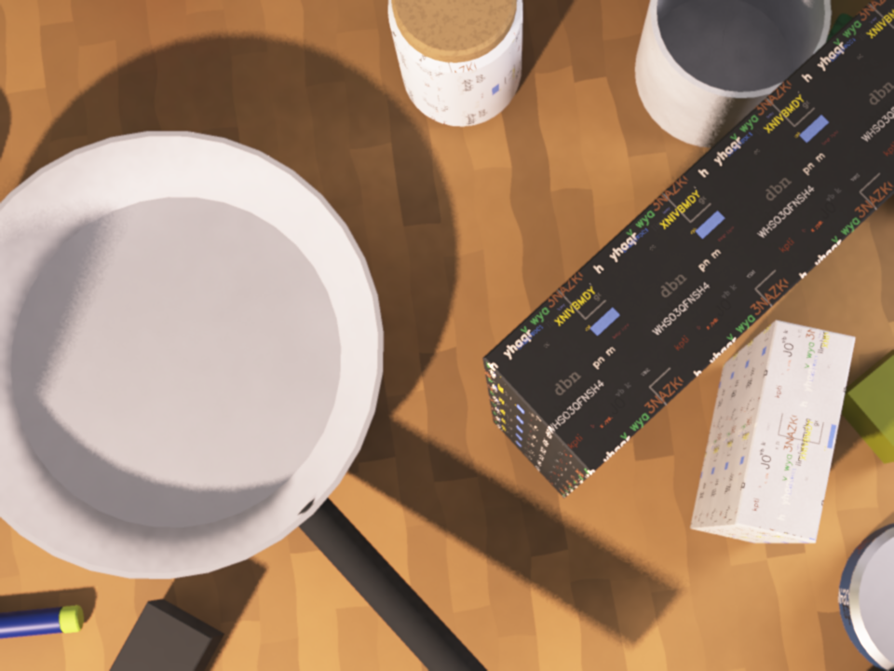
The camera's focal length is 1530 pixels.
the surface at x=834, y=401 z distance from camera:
666 millimetres
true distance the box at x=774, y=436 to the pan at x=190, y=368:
341 millimetres
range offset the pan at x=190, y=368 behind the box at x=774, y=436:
184 millimetres
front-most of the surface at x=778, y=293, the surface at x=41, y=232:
the surface at x=778, y=293
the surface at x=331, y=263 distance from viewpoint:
838 millimetres
